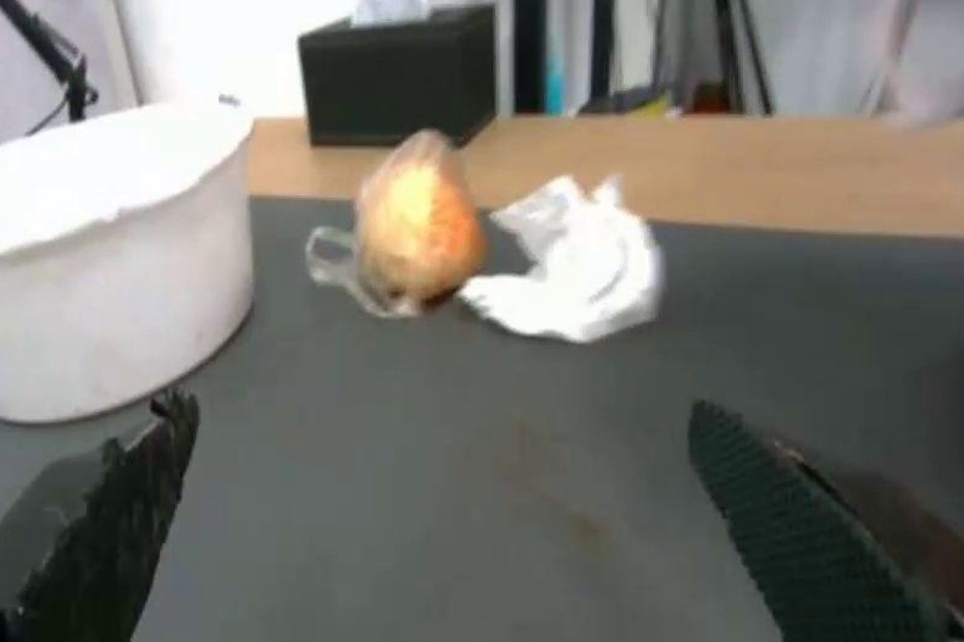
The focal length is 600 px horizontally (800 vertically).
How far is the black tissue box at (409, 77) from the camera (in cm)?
71.1
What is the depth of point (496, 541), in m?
0.248
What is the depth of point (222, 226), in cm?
36.0
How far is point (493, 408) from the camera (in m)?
0.312
